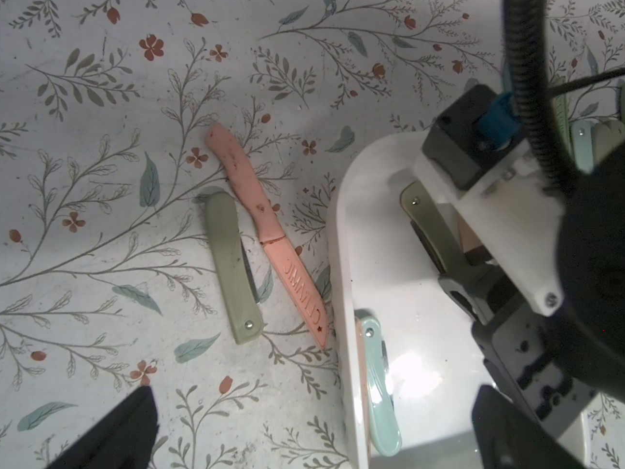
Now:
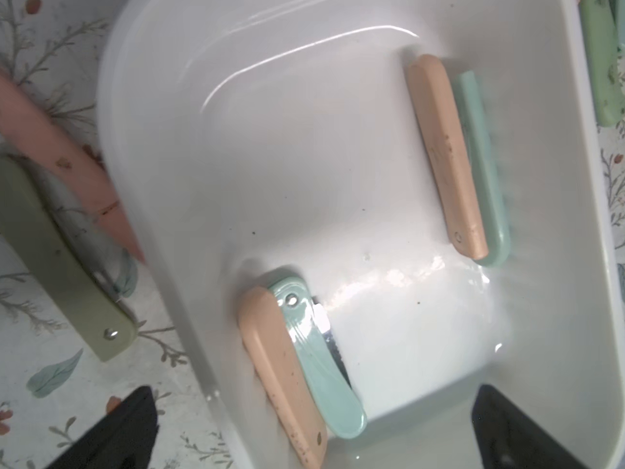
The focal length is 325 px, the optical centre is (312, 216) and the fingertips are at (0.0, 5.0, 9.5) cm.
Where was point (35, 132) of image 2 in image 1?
[251, 185]
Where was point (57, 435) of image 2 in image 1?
[179, 398]
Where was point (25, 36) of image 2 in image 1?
[255, 132]
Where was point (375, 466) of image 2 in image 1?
out of view
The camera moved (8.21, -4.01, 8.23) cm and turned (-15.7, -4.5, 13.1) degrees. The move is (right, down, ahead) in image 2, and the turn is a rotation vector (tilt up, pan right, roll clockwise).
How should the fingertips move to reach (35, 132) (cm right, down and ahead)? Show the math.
Match in image 1: (251, 185)
Lens distortion: small
Without the rotation = (251, 185) rotated by (15.7, 4.5, -13.1) degrees = (258, 105)
Disparity in x = 258 - 35 = 223 px
Pixels from centre = 258 - 312 = -54 px
Depth = (focal length · move right - pixels from centre · move ahead) / disparity = (325 · 8.21 - (-54) · 8.23) / 223 = (2668.25 - (-444.42)) / 223 = 3112.67 / 223 = 14.0 cm
Right of the camera ≈ -12.0 cm
Down from the camera ≈ -3.4 cm
Offset = (right, down, depth) - fingertips = (-12.0, -3.4, 14.0) - (0.0, 5.0, 9.5) = (-12.0, -8.4, 4.5) cm
If I closed now, would that point be between the fingertips? no
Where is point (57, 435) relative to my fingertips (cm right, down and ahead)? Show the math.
Match in image 1: (179, 398)
Lens distortion: small
Without the rotation = (179, 398) rotated by (15.7, 4.5, -13.1) degrees = (250, 311)
Disparity in x = 250 - 57 = 193 px
Pixels from centre = 250 - 312 = -62 px
Depth = (focal length · move right - pixels from centre · move ahead) / disparity = (325 · 8.21 - (-62) · 8.23) / 193 = (2668.25 - (-510.26)) / 193 = 3178.51 / 193 = 16.5 cm
Right of the camera ≈ -13.0 cm
Down from the camera ≈ 10.5 cm
Offset = (right, down, depth) - fingertips = (-13.0, 10.5, 16.5) - (0.0, 5.0, 9.5) = (-13.0, 5.5, 7.0) cm
If I closed now, would that point be between the fingertips? no
